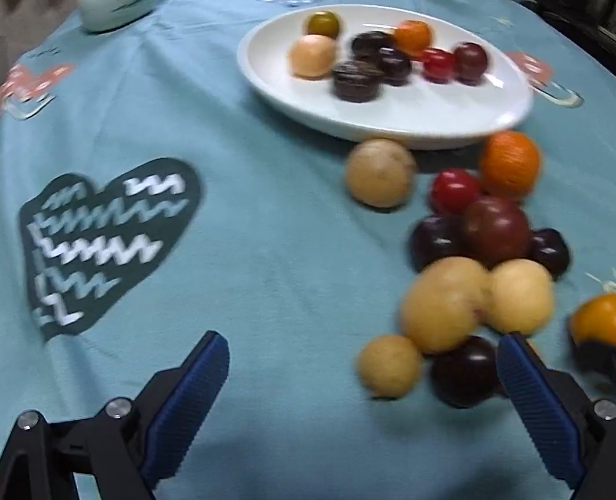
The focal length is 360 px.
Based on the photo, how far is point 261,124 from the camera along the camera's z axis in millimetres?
257

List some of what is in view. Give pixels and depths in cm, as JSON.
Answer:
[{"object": "dark plum", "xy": [463, 371], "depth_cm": 13.3}]

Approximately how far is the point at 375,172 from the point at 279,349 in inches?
4.19

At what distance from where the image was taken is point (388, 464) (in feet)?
0.42

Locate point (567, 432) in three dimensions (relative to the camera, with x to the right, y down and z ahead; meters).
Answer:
(0.055, 0.042, 0.057)

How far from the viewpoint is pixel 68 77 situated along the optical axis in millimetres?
327

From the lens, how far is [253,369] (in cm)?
15.7

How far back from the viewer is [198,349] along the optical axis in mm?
104

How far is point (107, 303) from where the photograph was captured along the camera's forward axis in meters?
0.17

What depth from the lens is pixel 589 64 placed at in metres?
0.36

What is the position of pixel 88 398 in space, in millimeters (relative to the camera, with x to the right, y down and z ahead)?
(-109, 72, 143)

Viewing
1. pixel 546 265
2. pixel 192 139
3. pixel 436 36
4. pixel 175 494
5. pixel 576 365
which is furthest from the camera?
pixel 436 36

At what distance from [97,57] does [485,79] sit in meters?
0.45

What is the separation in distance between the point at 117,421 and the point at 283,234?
0.14 metres

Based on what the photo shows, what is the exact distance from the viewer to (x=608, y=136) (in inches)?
10.53

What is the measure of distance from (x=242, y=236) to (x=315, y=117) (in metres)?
0.09

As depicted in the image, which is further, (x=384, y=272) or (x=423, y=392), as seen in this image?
(x=384, y=272)

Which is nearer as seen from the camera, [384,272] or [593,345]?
[593,345]
